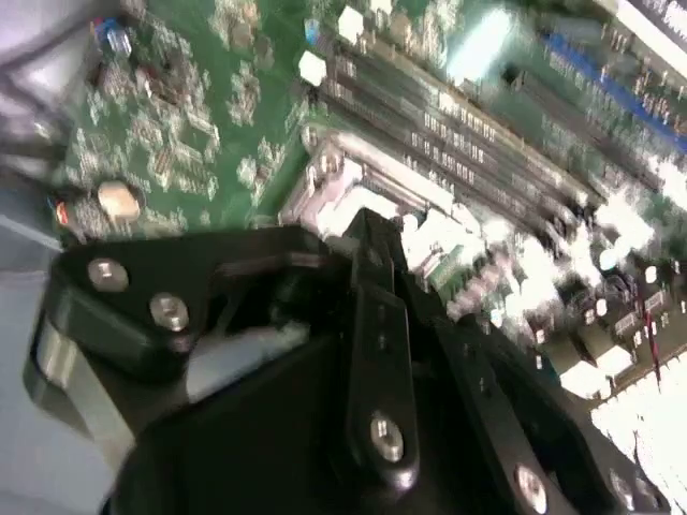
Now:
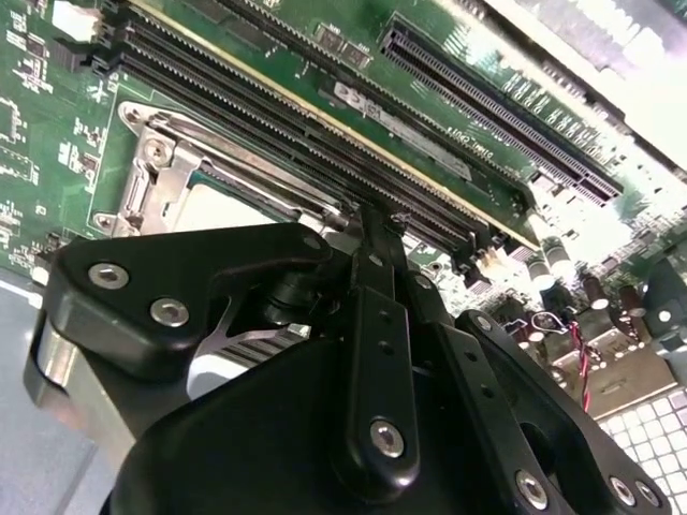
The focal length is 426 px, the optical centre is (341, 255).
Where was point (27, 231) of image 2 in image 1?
hidden
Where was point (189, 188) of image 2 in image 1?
[346, 191]
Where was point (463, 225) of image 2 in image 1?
[552, 213]
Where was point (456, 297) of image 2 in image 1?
[536, 279]
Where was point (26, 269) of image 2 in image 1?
hidden
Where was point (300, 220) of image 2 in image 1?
[429, 214]
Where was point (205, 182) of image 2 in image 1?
[360, 186]
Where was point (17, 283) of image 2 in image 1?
hidden
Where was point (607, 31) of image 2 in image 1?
out of view
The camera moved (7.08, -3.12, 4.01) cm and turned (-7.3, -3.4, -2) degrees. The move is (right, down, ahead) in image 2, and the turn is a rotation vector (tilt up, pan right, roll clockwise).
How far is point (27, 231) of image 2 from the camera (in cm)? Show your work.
In image 1: hidden, so can't triangulate
Depth ≈ 18.7 cm
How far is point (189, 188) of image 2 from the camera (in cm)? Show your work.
In image 1: (346, 191)
Lens distortion: small
Without the rotation = (346, 191) rotated by (7.3, 3.4, 2) degrees = (375, 135)
Disparity in x = 375 − 189 = 186 px
Pixels from centre = 375 − 341 = 34 px
Depth = (focal length × move right − pixels from centre × move ahead) / disparity = (426 × 7.08 − 34 × 4.01) / 186 = (3016.08 − 136.34) / 186 = 2879.74 / 186 = 15.5 cm
